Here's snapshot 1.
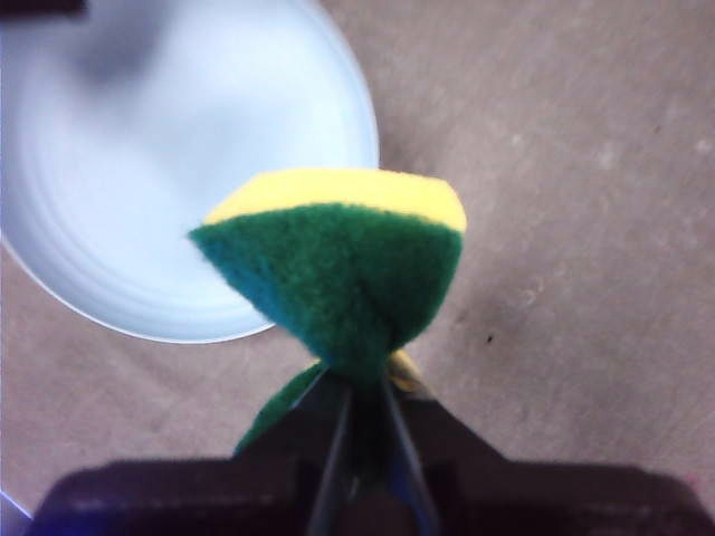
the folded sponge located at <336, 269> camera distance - 10.9 cm
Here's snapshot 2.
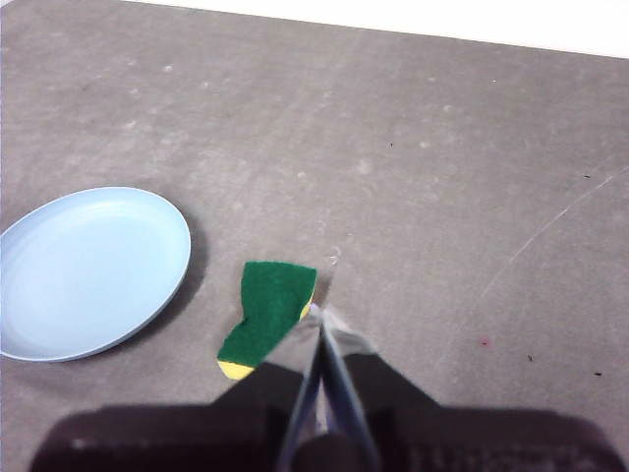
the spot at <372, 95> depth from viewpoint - 62.5 cm
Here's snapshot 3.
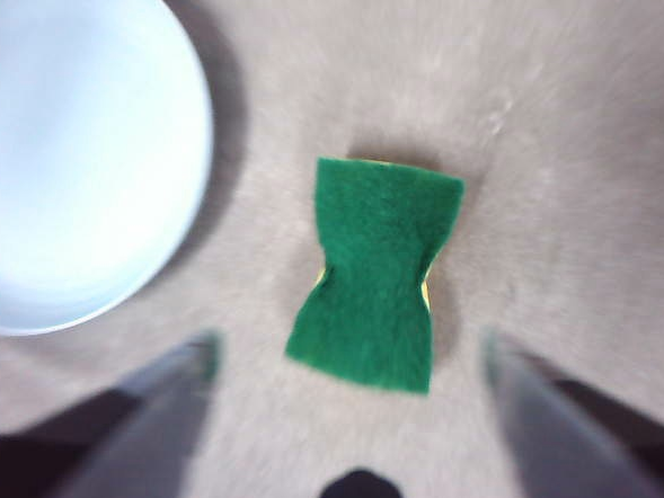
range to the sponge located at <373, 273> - 22.5 cm
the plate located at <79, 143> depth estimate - 28.7 cm
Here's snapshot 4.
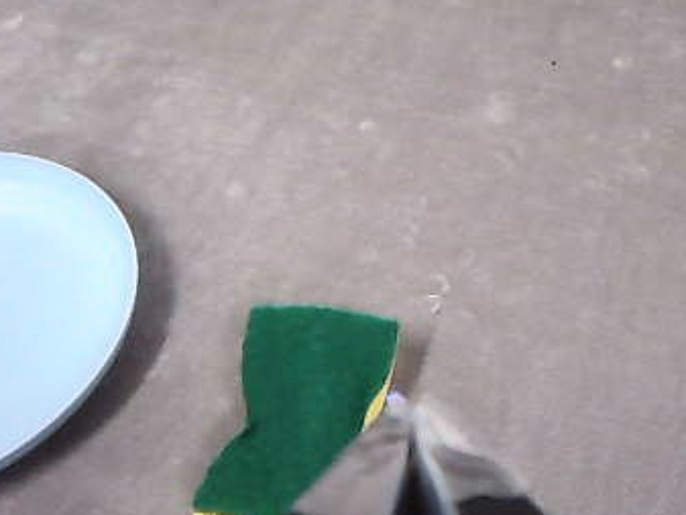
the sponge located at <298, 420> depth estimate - 37.0 cm
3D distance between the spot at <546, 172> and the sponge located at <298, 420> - 20.8 cm
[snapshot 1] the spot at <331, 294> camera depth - 10.9 cm
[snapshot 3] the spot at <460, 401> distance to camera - 25.1 cm
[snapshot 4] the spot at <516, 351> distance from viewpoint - 42.1 cm
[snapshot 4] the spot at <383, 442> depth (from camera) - 11.4 cm
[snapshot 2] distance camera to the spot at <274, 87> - 64.4 cm
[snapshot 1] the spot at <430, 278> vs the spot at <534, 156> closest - The spot at <430, 278>
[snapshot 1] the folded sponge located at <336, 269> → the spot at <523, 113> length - 36.6 cm
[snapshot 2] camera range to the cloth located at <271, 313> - 36.9 cm
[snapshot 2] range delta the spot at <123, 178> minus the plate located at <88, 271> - 9.1 cm
